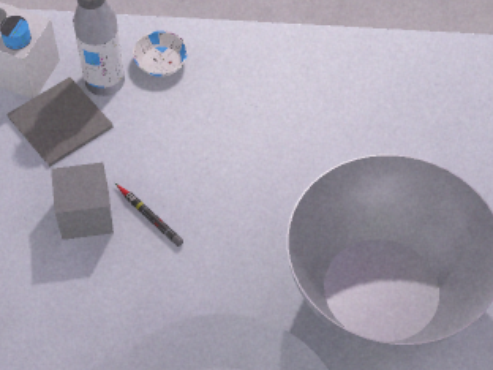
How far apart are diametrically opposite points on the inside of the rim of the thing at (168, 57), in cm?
About 5.9cm.

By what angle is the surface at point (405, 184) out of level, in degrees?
About 68 degrees.

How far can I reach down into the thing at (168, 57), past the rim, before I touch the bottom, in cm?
About 1.6cm.

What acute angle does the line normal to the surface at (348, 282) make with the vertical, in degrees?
About 0 degrees.

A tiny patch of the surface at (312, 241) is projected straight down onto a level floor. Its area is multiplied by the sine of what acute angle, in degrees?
About 28 degrees.

